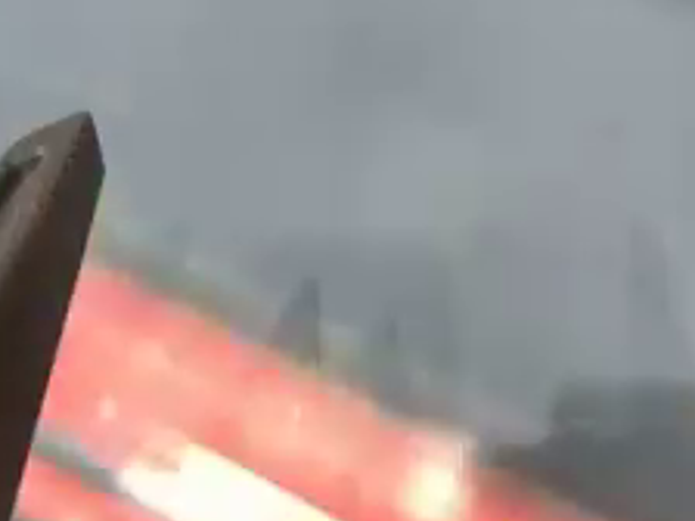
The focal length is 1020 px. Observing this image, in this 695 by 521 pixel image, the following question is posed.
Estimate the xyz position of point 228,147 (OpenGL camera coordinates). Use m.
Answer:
(-0.030, 0.030, -0.263)

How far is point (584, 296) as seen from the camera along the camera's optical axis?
9.48 inches

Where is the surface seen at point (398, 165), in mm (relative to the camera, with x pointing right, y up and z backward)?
(14, 25, -259)

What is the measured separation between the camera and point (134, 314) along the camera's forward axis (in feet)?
0.794

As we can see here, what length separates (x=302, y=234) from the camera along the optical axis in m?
0.250

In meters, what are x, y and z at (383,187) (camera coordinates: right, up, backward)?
(0.009, 0.019, -0.256)

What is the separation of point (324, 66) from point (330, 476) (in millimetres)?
111

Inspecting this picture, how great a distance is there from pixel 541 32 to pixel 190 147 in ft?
0.338

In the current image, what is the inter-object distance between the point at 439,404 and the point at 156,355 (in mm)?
65

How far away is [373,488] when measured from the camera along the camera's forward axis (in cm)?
22.5

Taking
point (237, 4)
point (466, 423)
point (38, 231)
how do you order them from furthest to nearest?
point (237, 4) > point (466, 423) > point (38, 231)

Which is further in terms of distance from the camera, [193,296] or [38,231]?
[193,296]

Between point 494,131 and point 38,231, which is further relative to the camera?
point 494,131

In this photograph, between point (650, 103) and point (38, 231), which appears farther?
point (650, 103)

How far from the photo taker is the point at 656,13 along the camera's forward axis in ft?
0.931

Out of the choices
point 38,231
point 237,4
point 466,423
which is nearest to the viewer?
point 38,231

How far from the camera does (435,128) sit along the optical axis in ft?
0.871

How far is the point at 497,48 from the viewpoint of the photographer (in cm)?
27.8

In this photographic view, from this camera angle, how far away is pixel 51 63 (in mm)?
278

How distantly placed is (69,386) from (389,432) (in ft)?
0.274

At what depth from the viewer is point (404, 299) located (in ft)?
0.792

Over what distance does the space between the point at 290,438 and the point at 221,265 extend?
0.149 ft

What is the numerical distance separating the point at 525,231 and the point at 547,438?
2.09 inches
